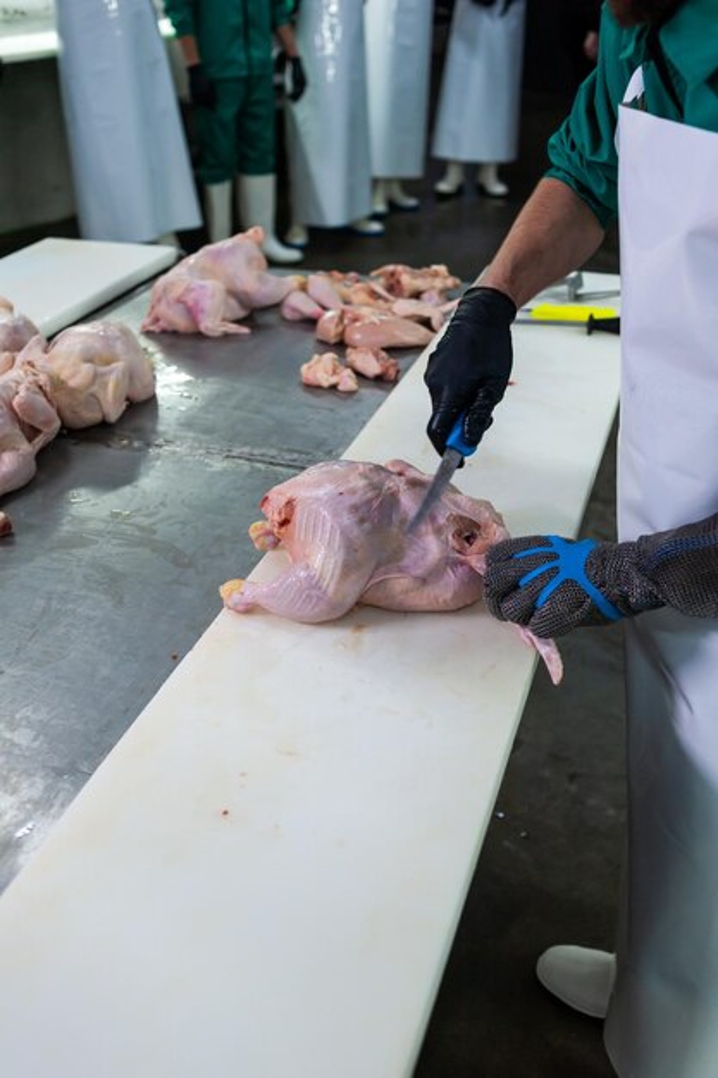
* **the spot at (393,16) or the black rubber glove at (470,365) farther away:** The spot at (393,16).
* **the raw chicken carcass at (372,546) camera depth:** 1.8 meters.
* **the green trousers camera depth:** 4.9 meters.
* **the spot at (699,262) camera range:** 1.5 meters.
